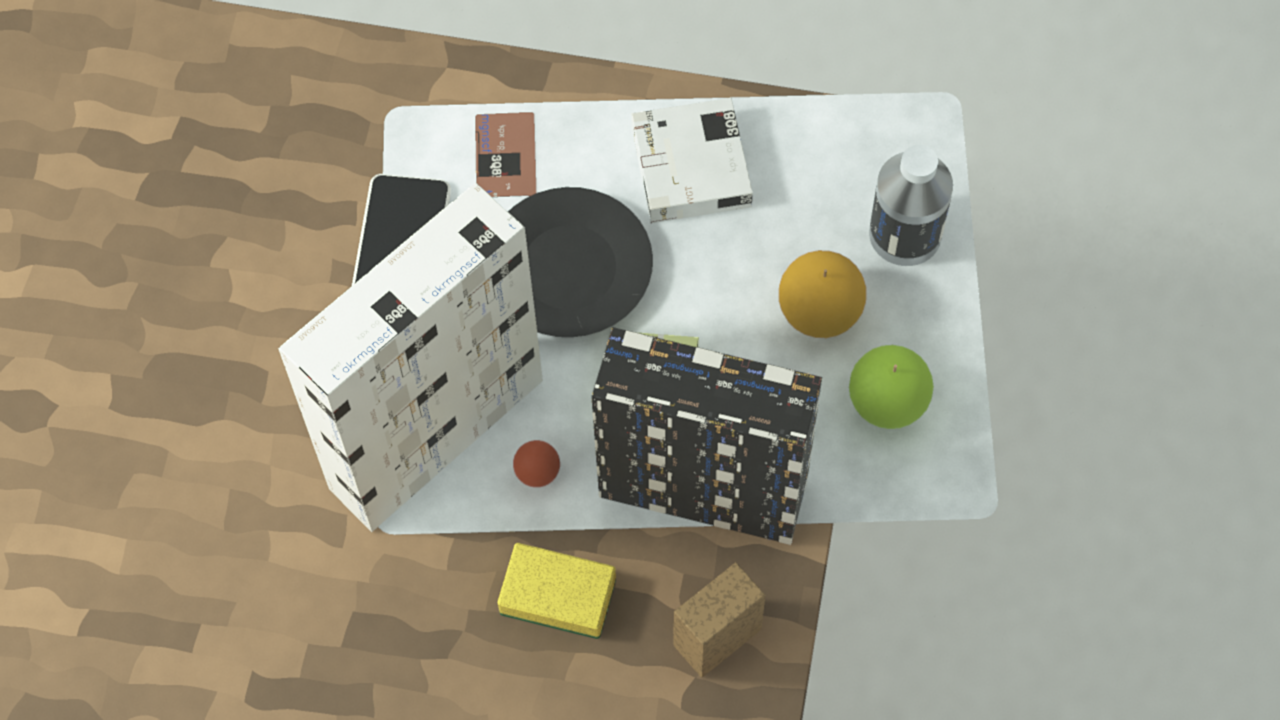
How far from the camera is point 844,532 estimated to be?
116.65 inches

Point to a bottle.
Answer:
(910, 206)

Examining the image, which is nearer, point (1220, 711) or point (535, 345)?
point (535, 345)

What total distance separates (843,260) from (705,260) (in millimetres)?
136

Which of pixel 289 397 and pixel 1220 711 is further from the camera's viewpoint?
pixel 1220 711

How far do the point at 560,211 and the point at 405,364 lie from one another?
0.35 meters

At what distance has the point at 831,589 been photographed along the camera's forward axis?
2.93m

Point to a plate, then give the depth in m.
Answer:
(583,259), 2.074 m

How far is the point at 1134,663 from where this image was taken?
2.89 m

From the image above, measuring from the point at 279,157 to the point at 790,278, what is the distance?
48.2 centimetres

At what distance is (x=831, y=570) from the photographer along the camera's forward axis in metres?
2.94

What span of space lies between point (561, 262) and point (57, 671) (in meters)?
0.55

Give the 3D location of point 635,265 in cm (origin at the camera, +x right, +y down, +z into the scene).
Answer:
(-0.4, -8.3, 206.2)

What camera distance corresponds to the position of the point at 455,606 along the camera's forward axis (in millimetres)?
1948

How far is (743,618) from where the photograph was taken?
1.86 metres

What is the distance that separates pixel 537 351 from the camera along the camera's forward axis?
197.1cm

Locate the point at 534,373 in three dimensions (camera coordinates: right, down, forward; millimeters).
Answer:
(-89, 11, 2002)

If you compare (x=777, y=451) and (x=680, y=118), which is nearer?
(x=777, y=451)

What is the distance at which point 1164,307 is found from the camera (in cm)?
308.7
